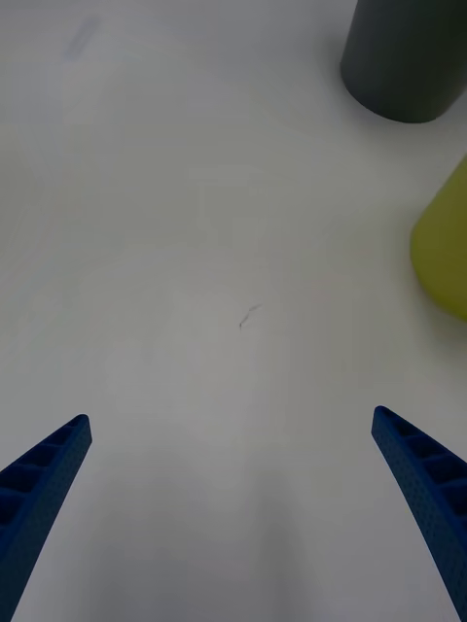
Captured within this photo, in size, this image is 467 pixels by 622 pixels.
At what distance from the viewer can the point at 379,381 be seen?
1.146ft

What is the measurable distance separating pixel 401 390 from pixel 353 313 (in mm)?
83

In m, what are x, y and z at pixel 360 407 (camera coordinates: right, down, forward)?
(0.116, 0.083, 0.337)

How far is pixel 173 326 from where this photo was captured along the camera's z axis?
13.45 inches

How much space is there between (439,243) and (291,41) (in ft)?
1.199

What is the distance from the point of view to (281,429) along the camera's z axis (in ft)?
1.044

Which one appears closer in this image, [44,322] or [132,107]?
[44,322]

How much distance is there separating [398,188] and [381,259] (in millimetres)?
105

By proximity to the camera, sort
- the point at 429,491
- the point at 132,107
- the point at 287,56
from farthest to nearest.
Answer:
1. the point at 287,56
2. the point at 132,107
3. the point at 429,491

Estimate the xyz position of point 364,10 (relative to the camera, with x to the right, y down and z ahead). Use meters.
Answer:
(0.148, -0.334, 0.415)

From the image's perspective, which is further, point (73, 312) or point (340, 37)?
point (340, 37)

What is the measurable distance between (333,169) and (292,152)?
0.051 m

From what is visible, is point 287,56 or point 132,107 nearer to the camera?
point 132,107

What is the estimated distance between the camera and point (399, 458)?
14.2 centimetres

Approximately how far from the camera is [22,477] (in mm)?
121

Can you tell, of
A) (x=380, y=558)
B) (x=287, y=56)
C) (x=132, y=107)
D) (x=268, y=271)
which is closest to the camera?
(x=380, y=558)

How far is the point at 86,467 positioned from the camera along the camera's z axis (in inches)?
11.32

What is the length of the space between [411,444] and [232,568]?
0.661 ft

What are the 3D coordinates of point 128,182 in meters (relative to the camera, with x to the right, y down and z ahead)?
(-0.104, -0.137, 0.395)

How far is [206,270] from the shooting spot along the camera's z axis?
0.368 metres

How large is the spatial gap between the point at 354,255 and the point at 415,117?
0.765 feet

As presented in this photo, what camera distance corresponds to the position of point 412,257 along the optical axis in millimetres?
402

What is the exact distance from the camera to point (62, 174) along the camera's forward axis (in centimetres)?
38.9
